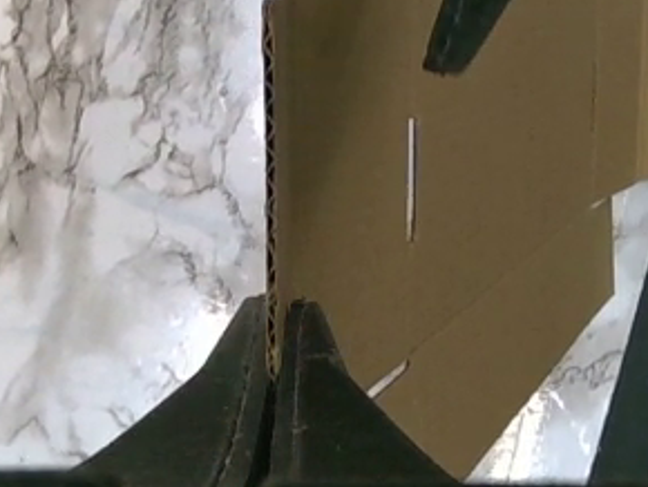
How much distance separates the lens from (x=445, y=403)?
0.241 meters

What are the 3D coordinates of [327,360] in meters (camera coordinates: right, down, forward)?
(0.000, 0.015, 0.111)

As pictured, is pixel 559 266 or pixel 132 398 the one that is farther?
pixel 132 398

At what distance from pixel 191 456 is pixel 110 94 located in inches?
13.99

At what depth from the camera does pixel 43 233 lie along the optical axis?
0.410m

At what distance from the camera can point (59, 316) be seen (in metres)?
0.408

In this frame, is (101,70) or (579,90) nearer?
(579,90)

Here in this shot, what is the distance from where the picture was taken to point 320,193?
0.164 meters

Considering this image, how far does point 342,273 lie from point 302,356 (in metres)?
0.066

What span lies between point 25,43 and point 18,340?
0.141 m

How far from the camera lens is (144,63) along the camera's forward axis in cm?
41.4

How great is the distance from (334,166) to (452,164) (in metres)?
0.063

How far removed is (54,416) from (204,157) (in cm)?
13.8

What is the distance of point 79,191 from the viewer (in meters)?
0.411

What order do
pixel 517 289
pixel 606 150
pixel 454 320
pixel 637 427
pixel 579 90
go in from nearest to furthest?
pixel 454 320
pixel 517 289
pixel 579 90
pixel 606 150
pixel 637 427

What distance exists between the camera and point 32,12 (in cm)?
41.6

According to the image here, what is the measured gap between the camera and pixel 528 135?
0.272 m

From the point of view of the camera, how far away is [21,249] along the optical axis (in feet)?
1.344

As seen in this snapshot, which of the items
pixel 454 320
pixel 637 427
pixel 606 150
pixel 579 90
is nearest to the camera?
pixel 454 320

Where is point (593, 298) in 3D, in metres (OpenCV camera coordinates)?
(0.114, 0.023, 0.372)

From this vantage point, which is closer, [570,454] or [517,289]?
[517,289]

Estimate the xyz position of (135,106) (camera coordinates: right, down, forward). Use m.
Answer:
(-0.090, -0.065, 0.413)

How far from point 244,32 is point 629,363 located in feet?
0.778
